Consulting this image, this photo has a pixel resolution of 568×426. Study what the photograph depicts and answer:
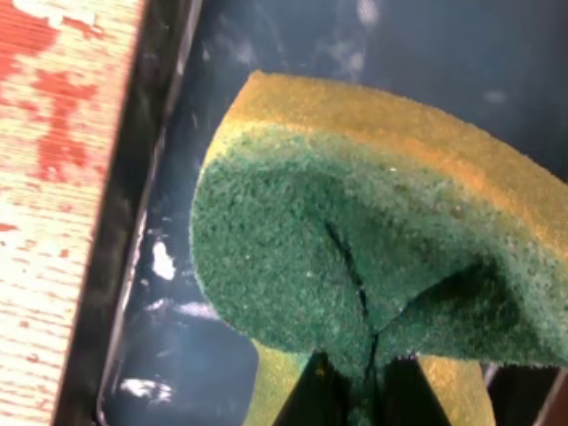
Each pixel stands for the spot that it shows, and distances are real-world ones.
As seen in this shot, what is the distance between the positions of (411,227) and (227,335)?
0.613 ft

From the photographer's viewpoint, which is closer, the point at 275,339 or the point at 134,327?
the point at 275,339

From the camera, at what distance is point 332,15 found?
7.91 inches

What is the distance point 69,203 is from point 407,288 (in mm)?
186

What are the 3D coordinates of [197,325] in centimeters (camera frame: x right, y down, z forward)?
(-3.7, 5.0, 24.4)

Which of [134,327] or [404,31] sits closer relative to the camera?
[404,31]

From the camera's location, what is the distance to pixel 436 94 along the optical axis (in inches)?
8.19

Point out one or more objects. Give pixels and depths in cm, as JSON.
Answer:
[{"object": "folded sponge", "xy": [382, 251], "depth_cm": 7.4}]

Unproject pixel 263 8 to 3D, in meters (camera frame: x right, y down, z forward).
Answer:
(-0.008, -0.079, 0.201)

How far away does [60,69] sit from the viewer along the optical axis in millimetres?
212

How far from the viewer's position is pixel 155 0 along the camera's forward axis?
18.7 cm

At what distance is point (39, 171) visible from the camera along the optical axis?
0.225 metres

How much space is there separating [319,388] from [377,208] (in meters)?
0.028

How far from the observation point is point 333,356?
0.084 meters

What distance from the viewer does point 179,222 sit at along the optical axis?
9.01 inches

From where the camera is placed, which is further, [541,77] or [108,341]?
[108,341]

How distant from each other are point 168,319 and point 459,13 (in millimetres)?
180

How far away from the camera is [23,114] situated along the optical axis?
21.8 centimetres
